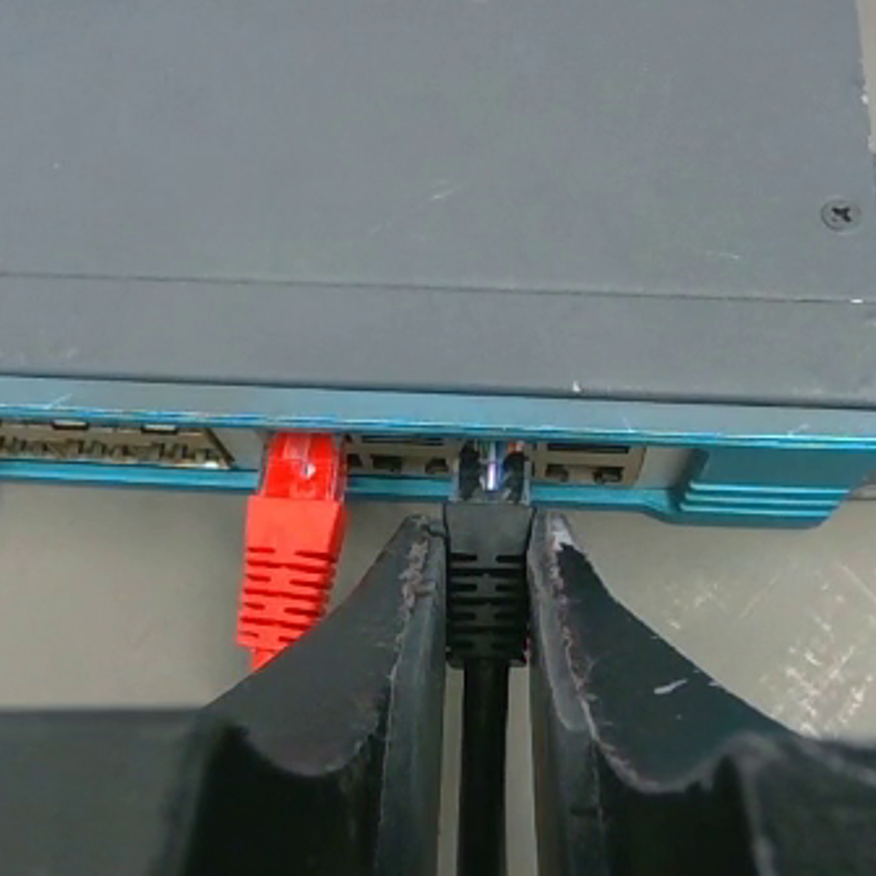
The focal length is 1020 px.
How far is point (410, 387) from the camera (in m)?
0.144
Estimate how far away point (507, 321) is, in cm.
14.7
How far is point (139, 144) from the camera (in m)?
0.161
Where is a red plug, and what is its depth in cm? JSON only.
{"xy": [295, 512], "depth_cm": 14.6}
